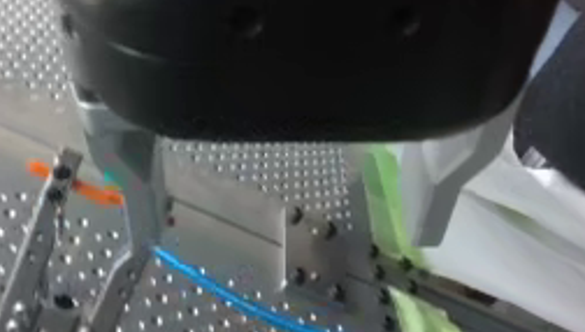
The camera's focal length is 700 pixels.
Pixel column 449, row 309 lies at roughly 556 millimetres from the camera.
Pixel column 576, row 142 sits 1062 millimetres from the camera.
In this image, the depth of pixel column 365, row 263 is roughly 552 millimetres.
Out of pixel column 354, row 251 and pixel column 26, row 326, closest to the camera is pixel column 26, row 326.
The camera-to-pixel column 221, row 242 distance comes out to 481 millimetres.
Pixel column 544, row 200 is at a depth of 908 millimetres.
